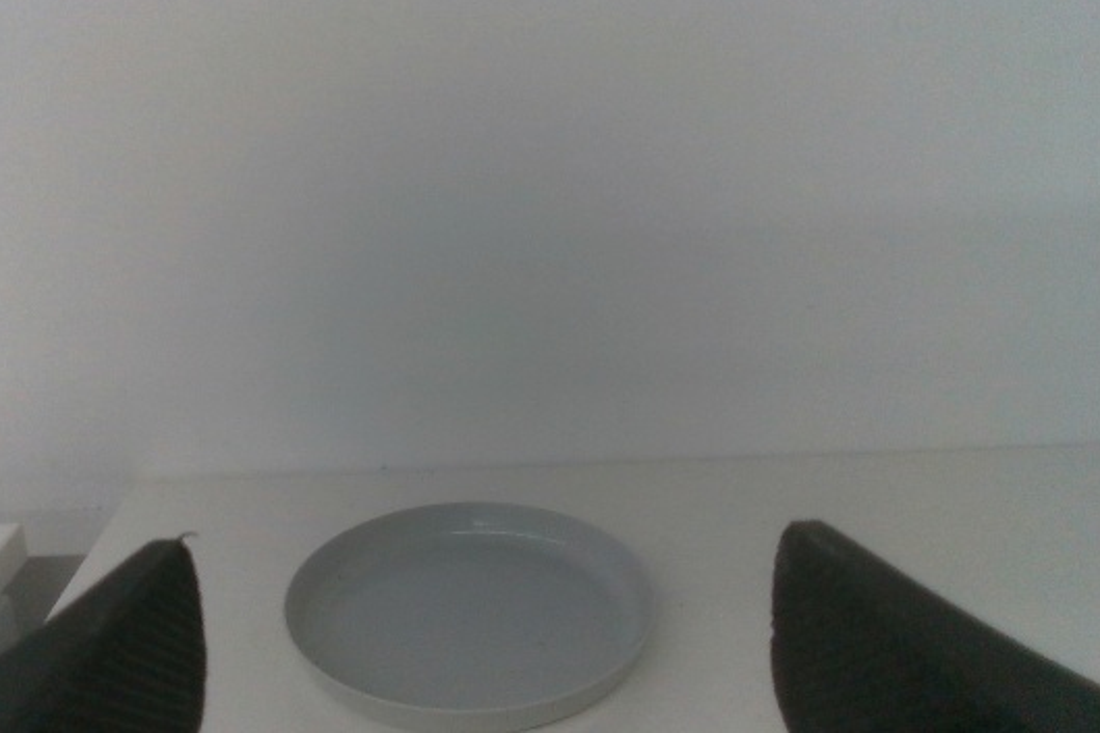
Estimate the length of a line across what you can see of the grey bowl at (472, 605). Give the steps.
Actual size ≈ 18.0 cm
Edges: (285, 617), (652, 617)
Apparent size = 652 - 285 = 367 px
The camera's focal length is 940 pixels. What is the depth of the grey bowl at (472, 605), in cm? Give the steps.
Distance from the camera = focal length * actual size / apparent size = 940 * 18.0 / 367 = 46.1 cm
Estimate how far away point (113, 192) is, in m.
0.58
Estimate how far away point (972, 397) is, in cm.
65.4
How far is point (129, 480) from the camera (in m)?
0.65
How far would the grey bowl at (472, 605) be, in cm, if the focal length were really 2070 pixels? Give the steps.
Distance from the camera = focal length * actual size / apparent size = 2070 * 18.0 / 367 = 101.5 cm
